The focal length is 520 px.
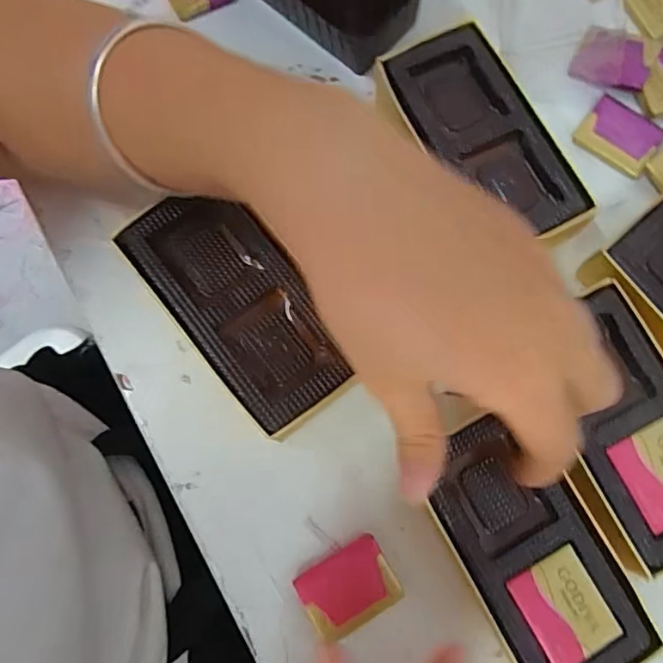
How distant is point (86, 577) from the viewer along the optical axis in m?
0.258

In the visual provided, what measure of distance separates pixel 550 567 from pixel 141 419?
0.193 metres

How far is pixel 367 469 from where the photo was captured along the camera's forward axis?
239 mm

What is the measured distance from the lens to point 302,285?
0.507 ft

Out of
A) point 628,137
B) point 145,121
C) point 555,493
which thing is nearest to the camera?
point 145,121

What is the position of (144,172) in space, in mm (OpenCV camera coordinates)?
(-65, -55, 198)

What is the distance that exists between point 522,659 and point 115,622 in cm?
20.1

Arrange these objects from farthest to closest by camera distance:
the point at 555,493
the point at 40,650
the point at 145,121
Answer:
the point at 40,650, the point at 555,493, the point at 145,121

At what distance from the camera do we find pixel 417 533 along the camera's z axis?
23.1 cm

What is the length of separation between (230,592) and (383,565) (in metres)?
0.069

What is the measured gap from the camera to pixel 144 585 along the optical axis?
0.979 feet

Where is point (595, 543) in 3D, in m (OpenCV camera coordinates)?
(0.107, 0.086, 0.196)

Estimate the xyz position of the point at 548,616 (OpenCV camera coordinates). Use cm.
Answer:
(8.5, 11.2, 19.0)

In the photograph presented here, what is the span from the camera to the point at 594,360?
6.33 inches

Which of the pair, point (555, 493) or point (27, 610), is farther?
point (27, 610)

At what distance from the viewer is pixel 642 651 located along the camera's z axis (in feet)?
0.604

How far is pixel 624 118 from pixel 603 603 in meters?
0.239

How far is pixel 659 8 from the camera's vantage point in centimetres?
28.1

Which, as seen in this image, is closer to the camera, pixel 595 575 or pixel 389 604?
pixel 595 575

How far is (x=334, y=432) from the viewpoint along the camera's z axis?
24.3 centimetres

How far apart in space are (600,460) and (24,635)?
246 mm

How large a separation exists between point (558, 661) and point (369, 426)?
121mm

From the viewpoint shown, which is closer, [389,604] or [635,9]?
[389,604]
